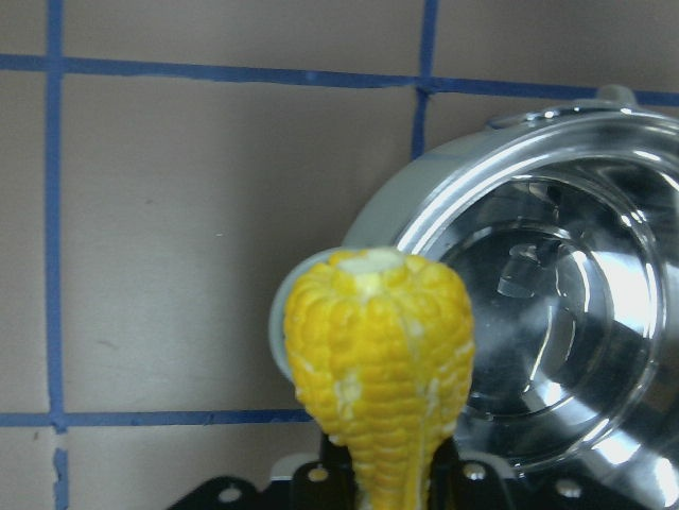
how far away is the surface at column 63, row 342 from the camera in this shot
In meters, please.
0.336 m.
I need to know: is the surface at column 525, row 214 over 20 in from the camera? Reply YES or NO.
NO.
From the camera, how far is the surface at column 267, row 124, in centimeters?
32.8 cm.
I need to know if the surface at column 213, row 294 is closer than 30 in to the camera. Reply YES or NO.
YES.
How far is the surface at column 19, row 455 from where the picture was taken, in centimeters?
34.2 cm.
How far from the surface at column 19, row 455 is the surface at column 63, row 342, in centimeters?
8.8 cm.
